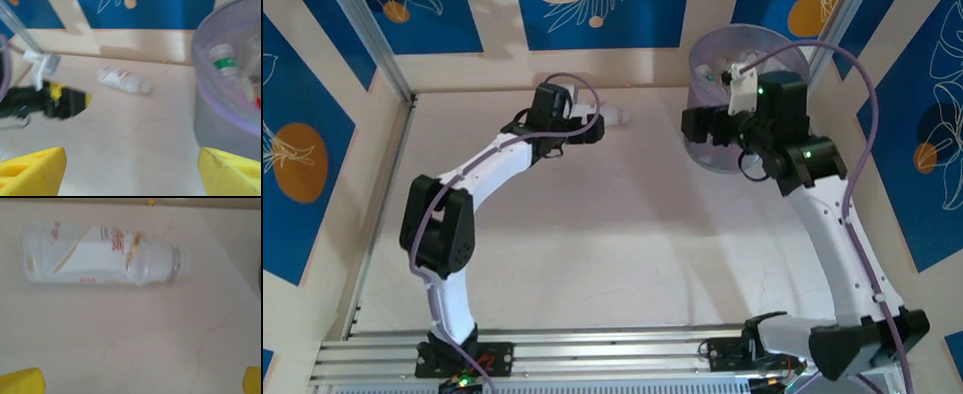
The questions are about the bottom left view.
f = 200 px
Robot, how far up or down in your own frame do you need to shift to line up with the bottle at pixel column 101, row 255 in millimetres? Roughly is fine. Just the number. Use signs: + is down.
-26

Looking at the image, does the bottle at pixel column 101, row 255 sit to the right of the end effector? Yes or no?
No

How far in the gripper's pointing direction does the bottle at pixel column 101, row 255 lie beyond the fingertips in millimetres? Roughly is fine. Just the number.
145

